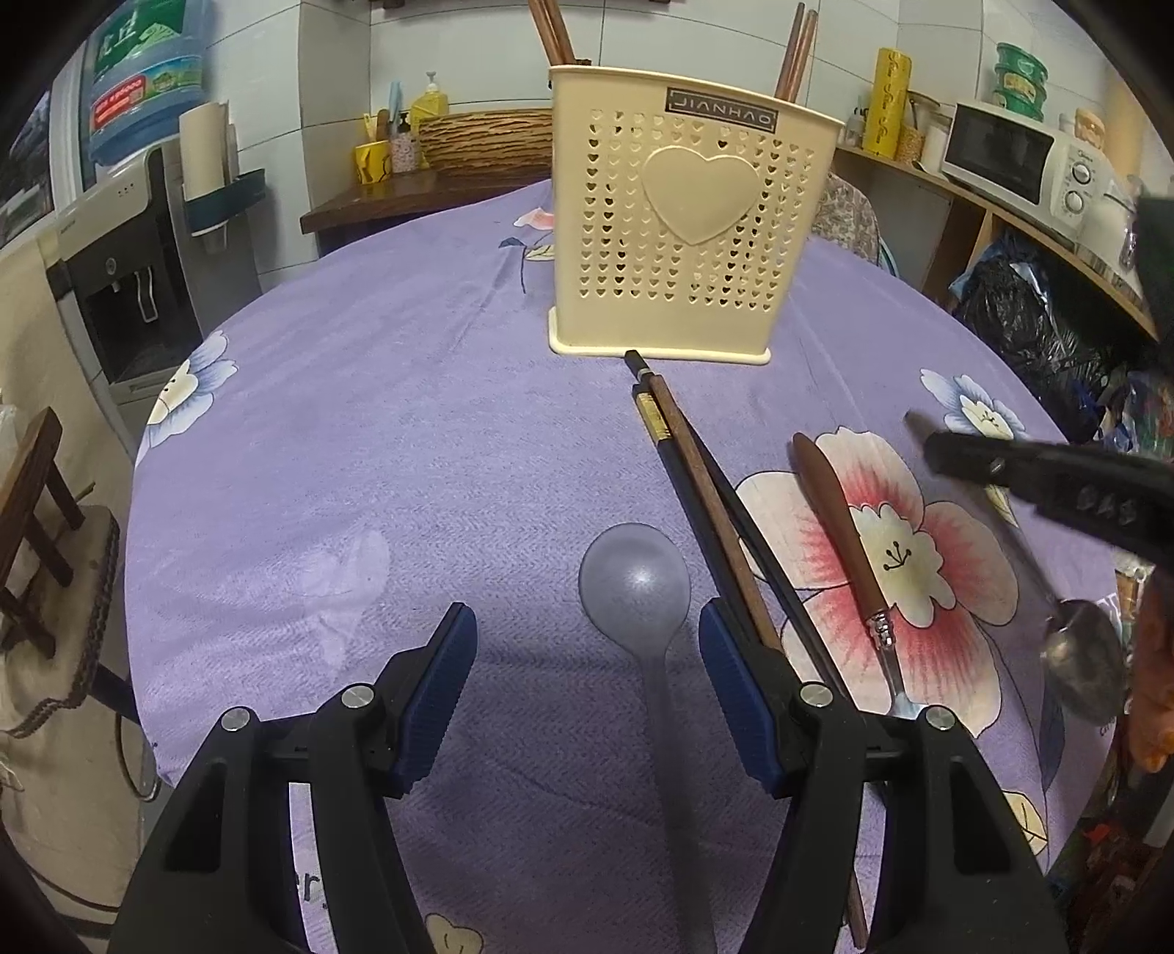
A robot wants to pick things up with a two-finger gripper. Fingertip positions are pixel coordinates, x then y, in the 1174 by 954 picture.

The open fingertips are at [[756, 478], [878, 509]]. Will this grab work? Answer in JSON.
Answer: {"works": true}

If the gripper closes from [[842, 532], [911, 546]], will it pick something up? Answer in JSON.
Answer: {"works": false, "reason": "finger_hits_object"}

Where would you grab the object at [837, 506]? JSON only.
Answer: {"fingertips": [[817, 541], [864, 539]]}

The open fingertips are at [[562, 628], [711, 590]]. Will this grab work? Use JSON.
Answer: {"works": true}

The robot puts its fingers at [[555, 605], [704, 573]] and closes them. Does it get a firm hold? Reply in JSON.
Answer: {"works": true}

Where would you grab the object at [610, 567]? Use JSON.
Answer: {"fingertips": [[547, 563], [719, 611]]}

